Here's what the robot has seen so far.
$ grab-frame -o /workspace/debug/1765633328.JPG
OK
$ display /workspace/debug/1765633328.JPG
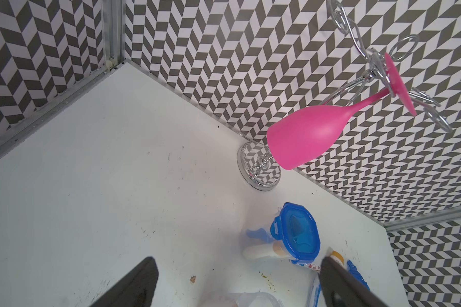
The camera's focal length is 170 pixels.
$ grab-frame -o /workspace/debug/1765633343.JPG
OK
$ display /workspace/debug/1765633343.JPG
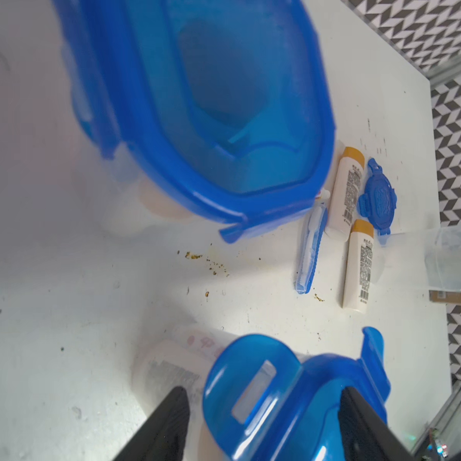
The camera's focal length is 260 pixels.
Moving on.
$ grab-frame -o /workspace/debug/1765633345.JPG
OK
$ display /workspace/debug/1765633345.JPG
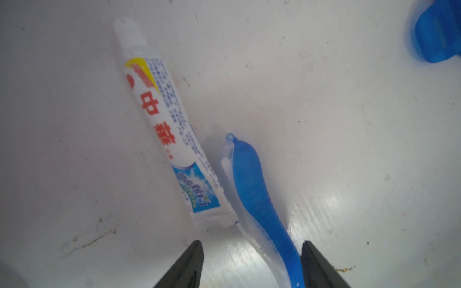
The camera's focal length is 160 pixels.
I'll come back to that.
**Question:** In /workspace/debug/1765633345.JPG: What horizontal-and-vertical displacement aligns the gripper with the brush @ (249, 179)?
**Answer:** 3 mm to the right / 35 mm up

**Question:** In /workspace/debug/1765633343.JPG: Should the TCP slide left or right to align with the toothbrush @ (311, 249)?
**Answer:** right

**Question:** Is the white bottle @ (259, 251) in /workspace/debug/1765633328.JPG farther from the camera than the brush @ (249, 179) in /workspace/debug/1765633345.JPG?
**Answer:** yep

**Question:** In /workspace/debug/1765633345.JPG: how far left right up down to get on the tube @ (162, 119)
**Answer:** 40 mm to the left / 67 mm up

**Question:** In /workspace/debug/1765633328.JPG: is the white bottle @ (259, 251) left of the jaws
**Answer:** nope

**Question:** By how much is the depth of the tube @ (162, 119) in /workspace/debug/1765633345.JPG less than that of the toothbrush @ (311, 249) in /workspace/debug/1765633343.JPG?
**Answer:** 227 mm

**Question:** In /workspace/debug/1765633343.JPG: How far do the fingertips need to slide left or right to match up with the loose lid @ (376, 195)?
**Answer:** 193 mm to the right

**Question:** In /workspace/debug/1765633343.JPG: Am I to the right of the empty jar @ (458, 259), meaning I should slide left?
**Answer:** nope

